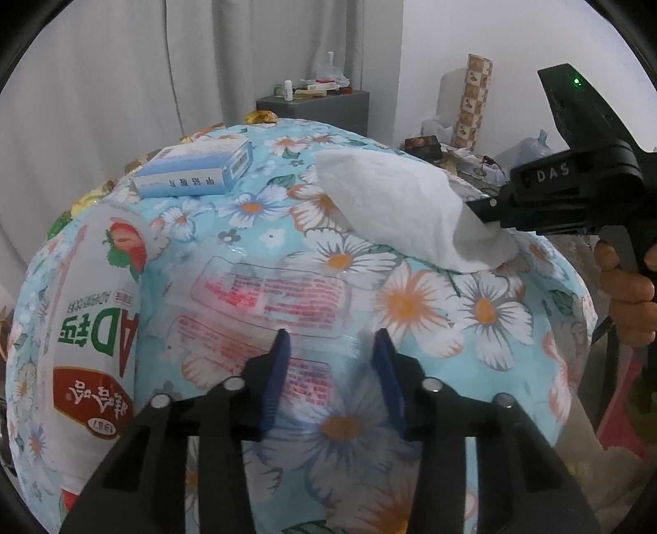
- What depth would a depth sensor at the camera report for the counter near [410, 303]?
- 0.141 m
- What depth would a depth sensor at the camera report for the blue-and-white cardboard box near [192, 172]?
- 0.206 m
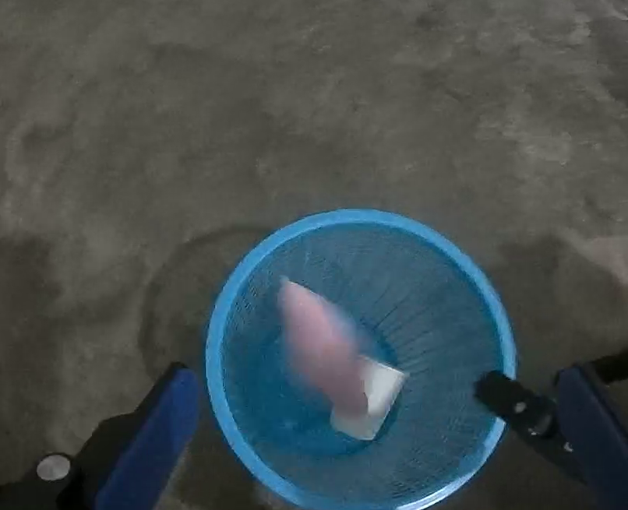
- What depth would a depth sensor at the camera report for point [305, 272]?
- 0.449 m
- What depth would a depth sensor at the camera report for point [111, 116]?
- 0.627 m
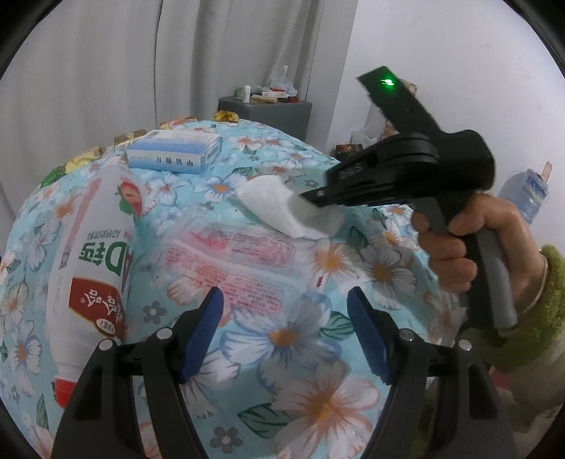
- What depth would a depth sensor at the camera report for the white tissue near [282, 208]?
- 0.194 m
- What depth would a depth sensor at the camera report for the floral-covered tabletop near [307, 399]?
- 0.100 m
